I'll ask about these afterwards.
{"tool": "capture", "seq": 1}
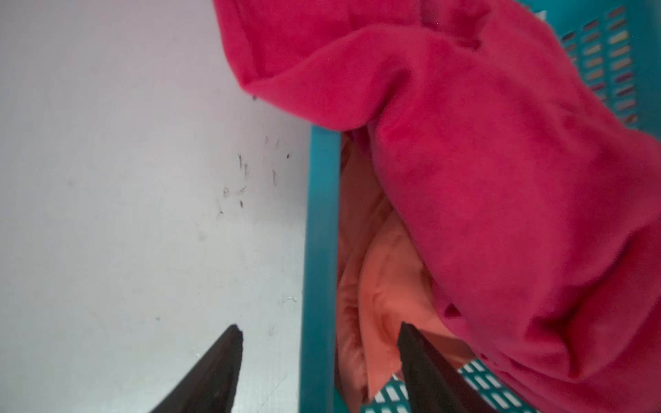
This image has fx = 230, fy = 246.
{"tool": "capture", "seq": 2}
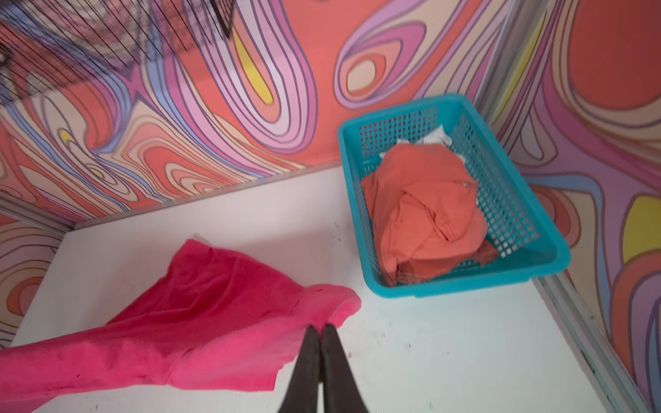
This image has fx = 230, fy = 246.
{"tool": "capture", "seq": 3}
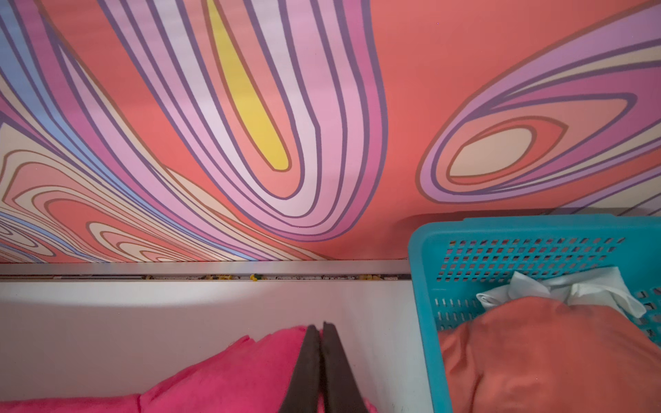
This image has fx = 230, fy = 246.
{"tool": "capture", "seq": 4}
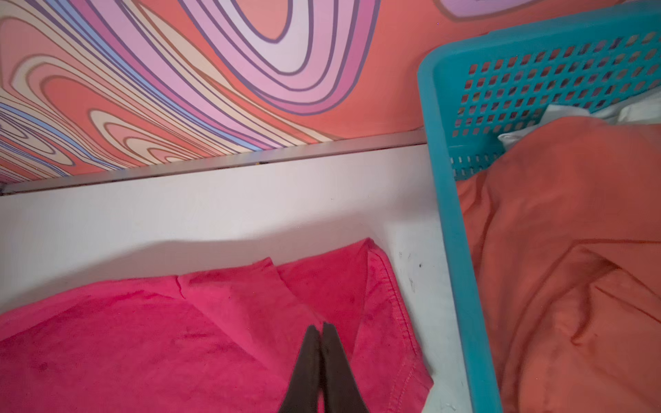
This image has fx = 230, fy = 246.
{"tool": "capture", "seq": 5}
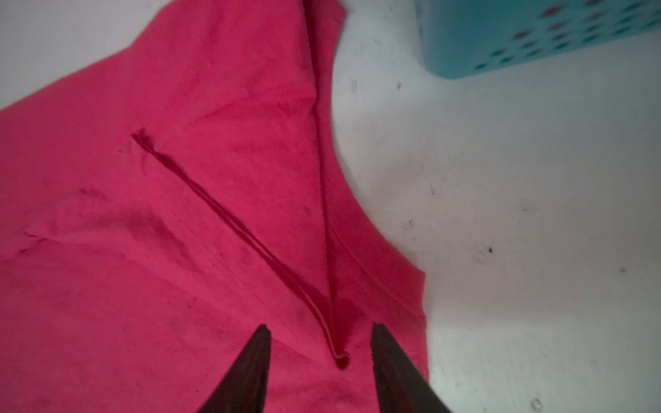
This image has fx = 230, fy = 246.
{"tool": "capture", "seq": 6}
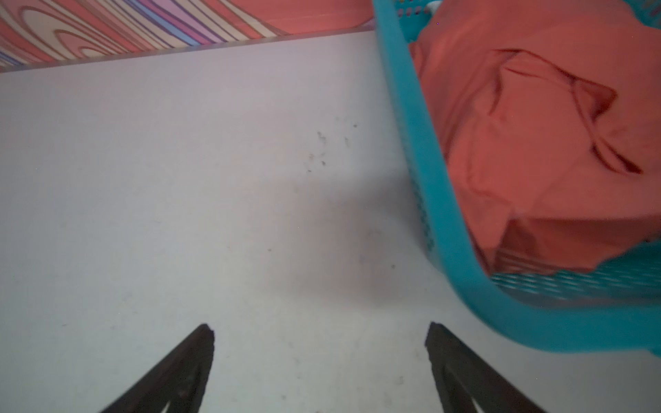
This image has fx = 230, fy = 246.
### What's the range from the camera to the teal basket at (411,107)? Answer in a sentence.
Seen from the camera, the teal basket at (411,107) lies at a depth of 12.3 cm.

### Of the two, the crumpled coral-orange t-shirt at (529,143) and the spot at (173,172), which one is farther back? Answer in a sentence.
Depth comparison of the crumpled coral-orange t-shirt at (529,143) and the spot at (173,172): the farther is the spot at (173,172).

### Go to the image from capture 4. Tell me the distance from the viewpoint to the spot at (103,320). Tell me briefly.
The depth of the spot at (103,320) is 30.8 cm.

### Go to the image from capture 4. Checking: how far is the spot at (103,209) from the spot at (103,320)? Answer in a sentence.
The estimated distance from the spot at (103,320) to the spot at (103,209) is 18.3 cm.

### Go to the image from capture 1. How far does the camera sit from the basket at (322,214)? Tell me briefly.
The depth of the basket at (322,214) is 9.3 cm.

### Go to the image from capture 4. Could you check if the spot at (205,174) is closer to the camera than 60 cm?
Yes.

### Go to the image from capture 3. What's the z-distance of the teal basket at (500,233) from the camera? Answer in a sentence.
The camera is separated from the teal basket at (500,233) by 23.6 cm.

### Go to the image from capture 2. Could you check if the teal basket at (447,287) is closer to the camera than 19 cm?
No.

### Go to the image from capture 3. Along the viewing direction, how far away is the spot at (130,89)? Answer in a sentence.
From where the picture was taken, the spot at (130,89) is about 18.4 cm away.

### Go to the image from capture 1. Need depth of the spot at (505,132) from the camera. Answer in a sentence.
The range from the camera to the spot at (505,132) is 10.0 cm.

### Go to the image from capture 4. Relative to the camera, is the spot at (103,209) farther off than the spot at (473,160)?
Yes.

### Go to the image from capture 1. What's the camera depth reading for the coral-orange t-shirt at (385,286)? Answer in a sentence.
Measured from the camera, the coral-orange t-shirt at (385,286) is 14.1 cm away.

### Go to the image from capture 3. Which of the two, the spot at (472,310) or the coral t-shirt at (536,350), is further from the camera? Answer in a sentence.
Looking at the spot at (472,310) and the coral t-shirt at (536,350), the one further back is the spot at (472,310).

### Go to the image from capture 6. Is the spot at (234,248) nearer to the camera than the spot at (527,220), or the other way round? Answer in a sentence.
Of the two, the spot at (527,220) and the spot at (234,248), the one nearest the camera is the spot at (527,220).

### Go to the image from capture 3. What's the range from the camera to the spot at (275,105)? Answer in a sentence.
As far as I can tell, the spot at (275,105) is 18.6 cm from the camera.

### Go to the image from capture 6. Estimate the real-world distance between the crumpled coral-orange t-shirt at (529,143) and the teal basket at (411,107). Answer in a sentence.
The teal basket at (411,107) lies at a distance from the crumpled coral-orange t-shirt at (529,143) of about 9.2 cm.

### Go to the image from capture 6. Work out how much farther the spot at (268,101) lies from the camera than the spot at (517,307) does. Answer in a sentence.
Subtracting the depth of the spot at (517,307) from that of the spot at (268,101) gives 18.7 cm.

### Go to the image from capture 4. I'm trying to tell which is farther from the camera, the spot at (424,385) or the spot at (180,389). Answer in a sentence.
Of the spot at (424,385) and the spot at (180,389), the camera is farther from the spot at (180,389).

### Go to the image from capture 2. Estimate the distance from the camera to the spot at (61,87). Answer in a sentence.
The spot at (61,87) has a depth from the camera of 42.7 cm.

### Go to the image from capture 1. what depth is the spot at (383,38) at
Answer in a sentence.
The distance from the camera to the spot at (383,38) is 8.6 cm.

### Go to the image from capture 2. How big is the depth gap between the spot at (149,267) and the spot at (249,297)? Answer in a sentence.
The extra depth of the spot at (149,267) over the spot at (249,297) is 10.8 cm.

